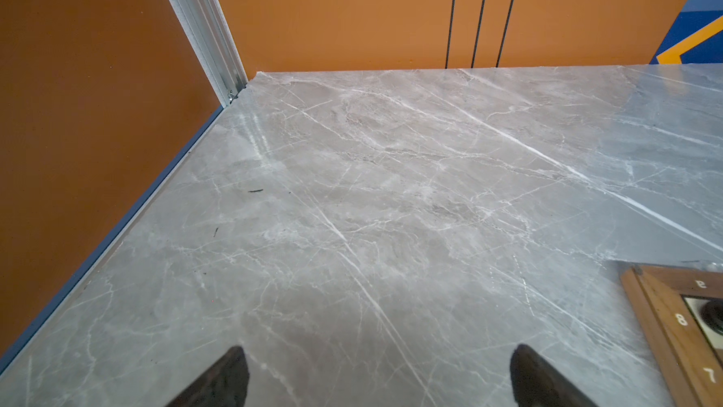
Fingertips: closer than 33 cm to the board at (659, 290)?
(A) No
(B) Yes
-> (B)
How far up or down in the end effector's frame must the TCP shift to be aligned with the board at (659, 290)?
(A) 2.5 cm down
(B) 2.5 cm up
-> (A)
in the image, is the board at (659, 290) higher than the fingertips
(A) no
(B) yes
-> (B)
